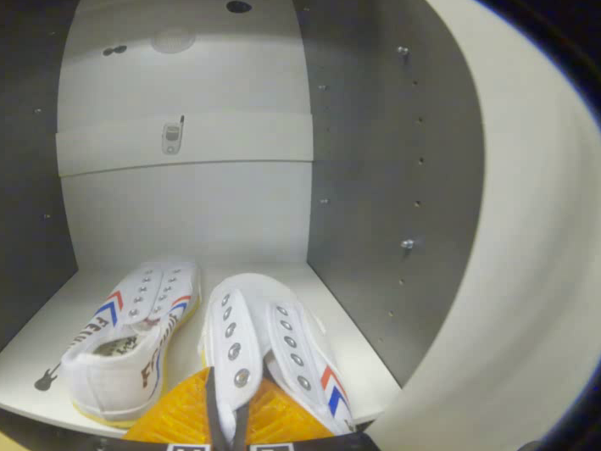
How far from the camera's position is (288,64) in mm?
316

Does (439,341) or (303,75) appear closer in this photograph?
(439,341)

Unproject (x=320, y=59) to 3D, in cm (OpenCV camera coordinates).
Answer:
(3.9, -22.0, 26.8)

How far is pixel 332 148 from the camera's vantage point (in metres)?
0.284

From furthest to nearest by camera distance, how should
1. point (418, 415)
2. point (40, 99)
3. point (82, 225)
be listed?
point (82, 225)
point (40, 99)
point (418, 415)

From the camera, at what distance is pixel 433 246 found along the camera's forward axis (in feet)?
0.491

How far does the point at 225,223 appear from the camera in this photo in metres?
0.354

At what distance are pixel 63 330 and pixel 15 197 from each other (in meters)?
0.176

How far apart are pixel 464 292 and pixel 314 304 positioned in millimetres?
185

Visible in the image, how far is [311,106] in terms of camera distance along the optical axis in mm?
331

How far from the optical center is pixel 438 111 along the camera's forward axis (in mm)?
130

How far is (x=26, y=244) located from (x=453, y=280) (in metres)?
0.384

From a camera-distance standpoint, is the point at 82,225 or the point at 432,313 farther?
the point at 82,225

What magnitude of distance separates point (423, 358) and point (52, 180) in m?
0.447

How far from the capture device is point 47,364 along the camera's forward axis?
12.4cm

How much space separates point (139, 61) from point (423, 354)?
459 millimetres

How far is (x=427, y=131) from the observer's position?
14.4 cm

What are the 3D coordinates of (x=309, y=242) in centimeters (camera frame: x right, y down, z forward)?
(1.3, 2.6, 37.5)

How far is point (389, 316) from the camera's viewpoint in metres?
0.190

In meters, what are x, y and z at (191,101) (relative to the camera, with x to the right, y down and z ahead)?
(-0.123, -0.185, 0.300)

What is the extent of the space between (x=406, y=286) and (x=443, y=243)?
0.048 metres

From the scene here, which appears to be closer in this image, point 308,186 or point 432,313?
point 432,313

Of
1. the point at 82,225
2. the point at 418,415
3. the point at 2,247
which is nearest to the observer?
the point at 418,415
